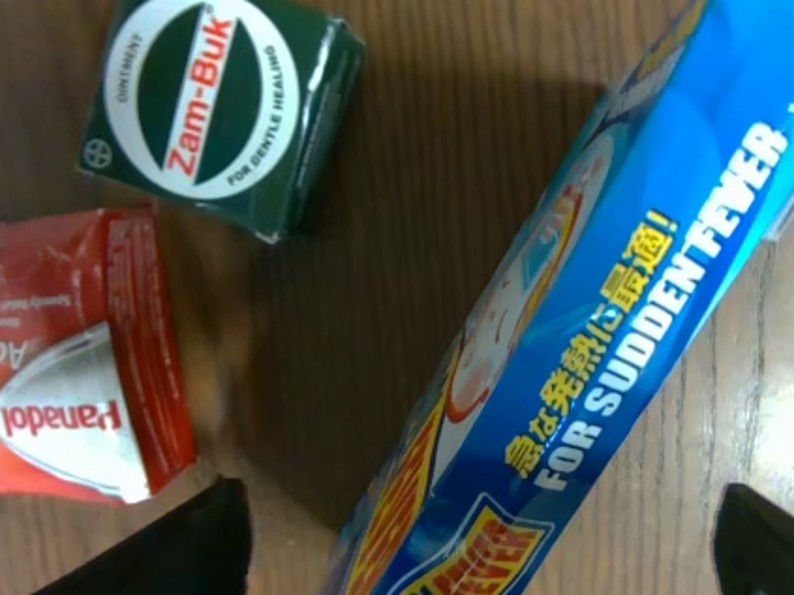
Question: If this photo were printed on thin paper, held up to a light and viewed from the back, on which side would the dark green box at (231, 61) be: left or right?
Options: right | left
Answer: right

Question: During a left-to-right gripper sweep in the camera's view, is the red packet at (30, 299) reached before or after the gripper's present spot?
Options: after | before
Answer: before

